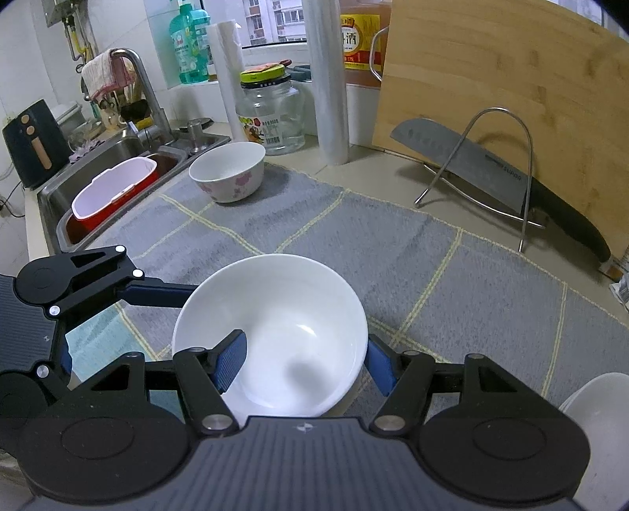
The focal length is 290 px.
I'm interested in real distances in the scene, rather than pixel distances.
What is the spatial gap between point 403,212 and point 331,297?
211mm

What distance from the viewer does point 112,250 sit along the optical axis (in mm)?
169

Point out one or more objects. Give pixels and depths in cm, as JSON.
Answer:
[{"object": "knife", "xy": [491, 173], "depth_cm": 25.5}, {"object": "grey checked cloth", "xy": [315, 228], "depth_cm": 33.1}]

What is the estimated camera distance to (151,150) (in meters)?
0.612

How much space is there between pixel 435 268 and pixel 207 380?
256 millimetres

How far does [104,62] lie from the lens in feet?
1.373

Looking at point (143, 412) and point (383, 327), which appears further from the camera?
point (383, 327)

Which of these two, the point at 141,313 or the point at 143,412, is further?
the point at 141,313

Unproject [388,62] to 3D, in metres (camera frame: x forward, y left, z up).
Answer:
(0.278, -0.102, 0.248)

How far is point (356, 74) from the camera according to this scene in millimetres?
374

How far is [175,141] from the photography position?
0.620 meters

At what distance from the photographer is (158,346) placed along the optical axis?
249mm

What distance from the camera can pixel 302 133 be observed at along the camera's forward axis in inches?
18.41

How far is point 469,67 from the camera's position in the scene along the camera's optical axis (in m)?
0.223

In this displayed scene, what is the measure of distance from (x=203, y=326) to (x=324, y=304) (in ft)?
0.240

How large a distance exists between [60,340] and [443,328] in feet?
0.906

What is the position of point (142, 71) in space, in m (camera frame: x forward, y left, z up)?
(0.475, 0.367, 0.449)

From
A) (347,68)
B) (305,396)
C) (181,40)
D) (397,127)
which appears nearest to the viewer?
(305,396)
